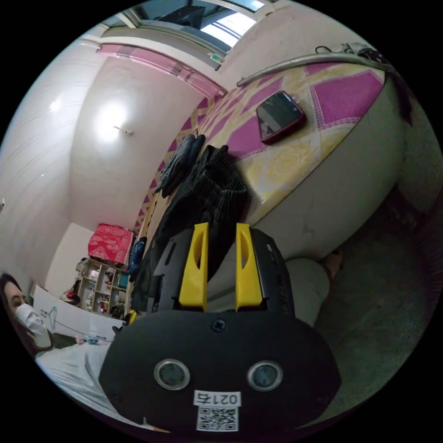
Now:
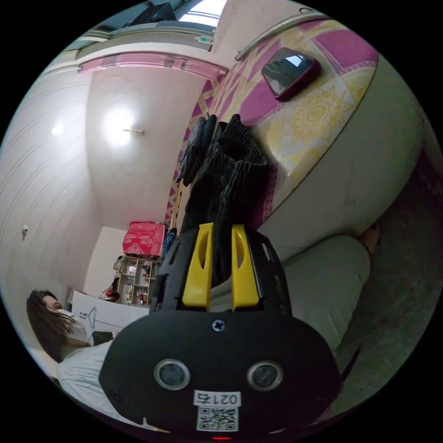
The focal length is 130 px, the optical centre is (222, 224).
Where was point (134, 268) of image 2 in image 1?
[97, 273]
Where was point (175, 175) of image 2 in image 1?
[152, 183]
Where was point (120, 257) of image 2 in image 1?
[83, 259]
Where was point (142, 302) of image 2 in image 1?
[103, 310]
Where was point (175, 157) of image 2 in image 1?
[155, 166]
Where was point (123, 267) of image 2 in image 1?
[86, 270]
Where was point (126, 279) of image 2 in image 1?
[88, 284]
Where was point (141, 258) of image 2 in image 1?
[105, 264]
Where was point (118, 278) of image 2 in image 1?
[80, 281]
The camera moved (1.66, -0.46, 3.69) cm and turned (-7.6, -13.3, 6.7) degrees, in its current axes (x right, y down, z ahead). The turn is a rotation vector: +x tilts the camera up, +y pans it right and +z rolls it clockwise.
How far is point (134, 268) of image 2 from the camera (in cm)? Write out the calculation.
In image 1: (97, 273)
Lens distortion: too large to triangulate
Estimated depth ≈ 272.3 cm
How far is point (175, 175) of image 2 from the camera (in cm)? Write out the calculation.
In image 1: (152, 183)
Lens distortion: too large to triangulate
Estimated depth ≈ 230.6 cm
